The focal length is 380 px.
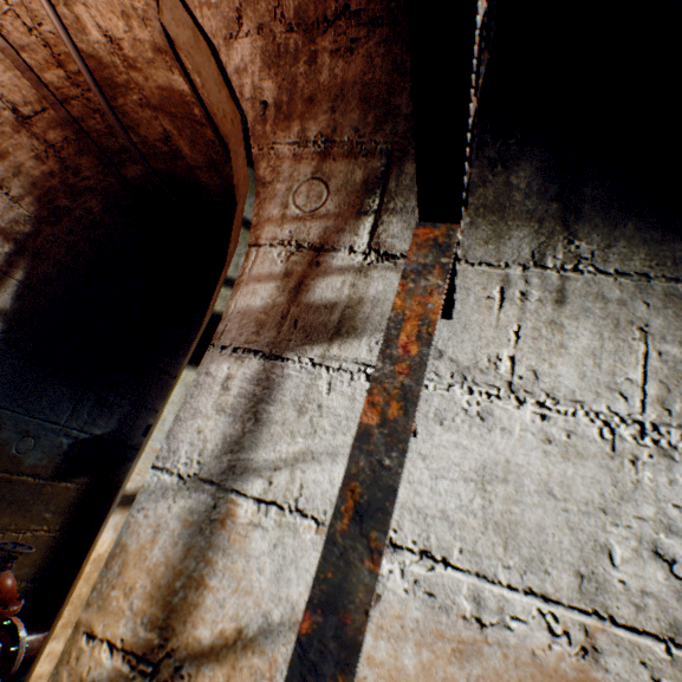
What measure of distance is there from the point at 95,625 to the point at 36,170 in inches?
87.9

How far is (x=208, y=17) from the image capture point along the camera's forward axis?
48.2 inches

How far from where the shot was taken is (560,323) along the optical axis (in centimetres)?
83

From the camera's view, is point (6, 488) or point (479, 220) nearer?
point (479, 220)

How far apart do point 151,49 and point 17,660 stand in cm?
334

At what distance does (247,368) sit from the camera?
0.96 metres

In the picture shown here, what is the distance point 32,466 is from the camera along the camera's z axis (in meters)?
2.43

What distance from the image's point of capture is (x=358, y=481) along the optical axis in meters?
0.48

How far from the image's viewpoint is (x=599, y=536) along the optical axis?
64cm

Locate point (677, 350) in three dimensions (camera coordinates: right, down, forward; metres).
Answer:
(0.68, 0.02, 0.75)

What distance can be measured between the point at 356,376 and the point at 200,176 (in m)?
1.85

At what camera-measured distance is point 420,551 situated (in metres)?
0.69

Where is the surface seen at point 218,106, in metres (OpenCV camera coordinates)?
(-0.42, -0.80, 1.33)

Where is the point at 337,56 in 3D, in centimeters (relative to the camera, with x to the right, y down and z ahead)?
(-1, -82, 112)

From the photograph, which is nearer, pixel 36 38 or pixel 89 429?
pixel 36 38

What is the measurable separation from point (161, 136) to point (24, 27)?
59 cm

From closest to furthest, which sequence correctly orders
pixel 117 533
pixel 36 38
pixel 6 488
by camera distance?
pixel 117 533 → pixel 36 38 → pixel 6 488

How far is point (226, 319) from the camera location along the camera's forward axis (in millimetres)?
1066

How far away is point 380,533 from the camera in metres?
0.45

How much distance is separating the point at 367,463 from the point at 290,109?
1137 mm

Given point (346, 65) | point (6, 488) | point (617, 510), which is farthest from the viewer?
point (6, 488)

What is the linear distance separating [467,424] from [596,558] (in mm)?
302

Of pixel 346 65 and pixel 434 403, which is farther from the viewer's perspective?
pixel 346 65
